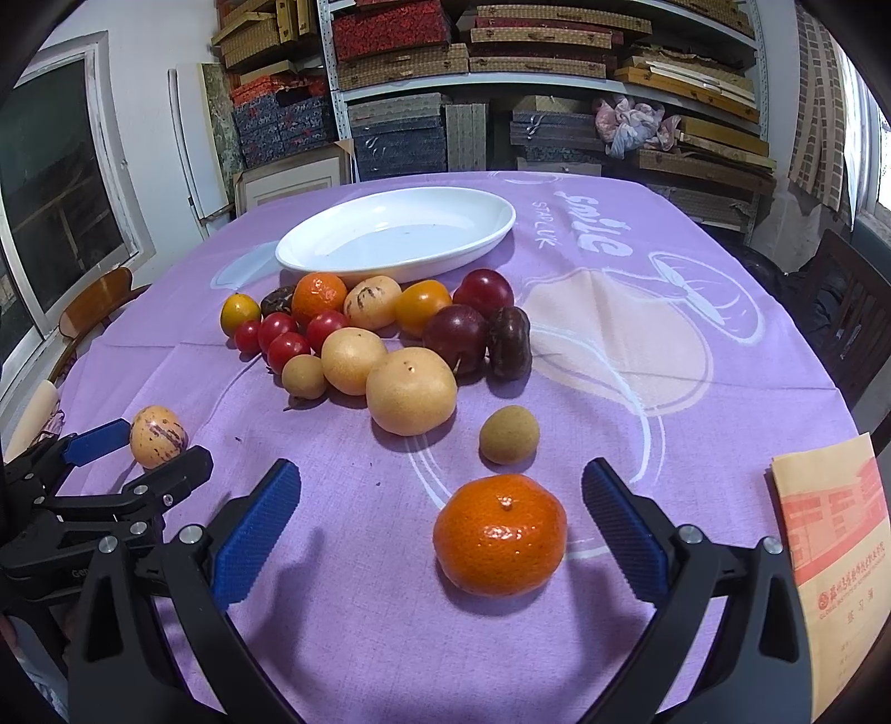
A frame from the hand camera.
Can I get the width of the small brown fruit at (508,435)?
2.8 cm.
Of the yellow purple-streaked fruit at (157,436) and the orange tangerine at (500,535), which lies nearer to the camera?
The orange tangerine.
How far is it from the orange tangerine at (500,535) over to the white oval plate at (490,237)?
23.6 cm.
